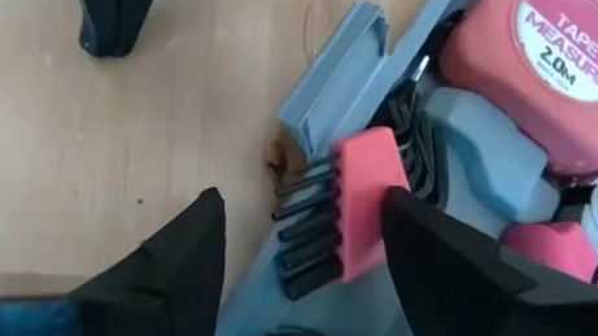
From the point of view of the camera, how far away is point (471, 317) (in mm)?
71

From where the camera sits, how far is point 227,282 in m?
0.115

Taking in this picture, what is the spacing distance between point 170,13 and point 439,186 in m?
0.095

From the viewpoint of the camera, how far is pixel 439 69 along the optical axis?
134 millimetres

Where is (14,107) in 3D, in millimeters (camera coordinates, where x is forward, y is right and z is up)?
(107, -77, 16)

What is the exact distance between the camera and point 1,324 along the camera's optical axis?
33 mm

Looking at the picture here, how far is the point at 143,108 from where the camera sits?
0.383 ft

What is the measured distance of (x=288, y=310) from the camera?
112 mm

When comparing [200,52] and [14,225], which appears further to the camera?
[200,52]

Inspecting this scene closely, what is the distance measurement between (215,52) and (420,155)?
68 millimetres

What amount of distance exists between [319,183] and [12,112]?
0.085m

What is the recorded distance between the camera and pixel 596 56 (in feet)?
0.424

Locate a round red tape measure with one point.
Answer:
(542, 51)

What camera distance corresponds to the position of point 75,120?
4.36 inches

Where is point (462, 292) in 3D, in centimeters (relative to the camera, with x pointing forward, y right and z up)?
(7.3, 2.7, -2.1)

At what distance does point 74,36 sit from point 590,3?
15.7cm
